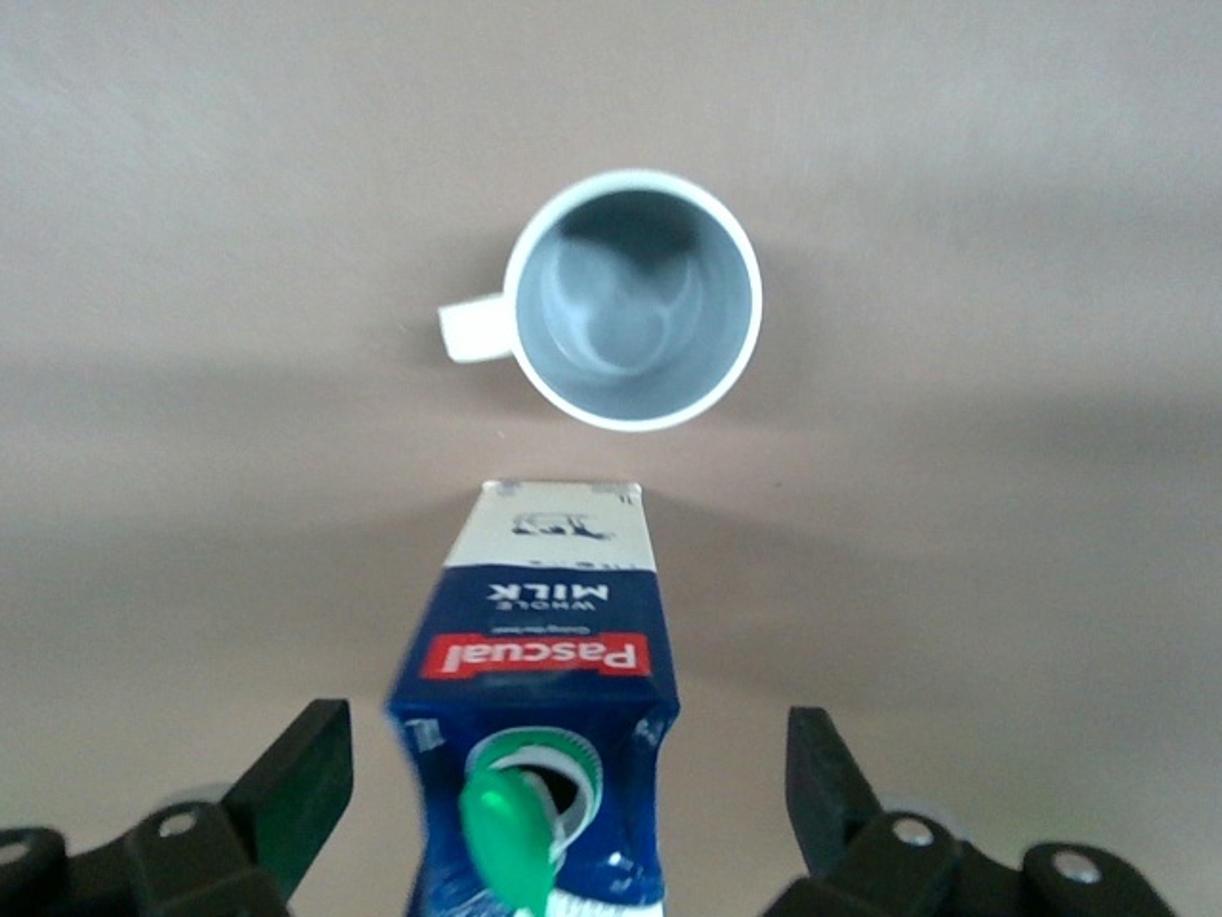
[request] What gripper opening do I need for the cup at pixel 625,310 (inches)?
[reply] Around 3.1 in across.
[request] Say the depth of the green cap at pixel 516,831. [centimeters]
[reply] Maybe 15.5 cm.
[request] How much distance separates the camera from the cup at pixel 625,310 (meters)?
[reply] Roughly 0.324 m.
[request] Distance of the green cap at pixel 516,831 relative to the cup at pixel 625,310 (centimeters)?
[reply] It's about 22.4 cm.
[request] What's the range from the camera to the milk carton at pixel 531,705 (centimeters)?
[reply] The camera is 16.4 cm from the milk carton at pixel 531,705.
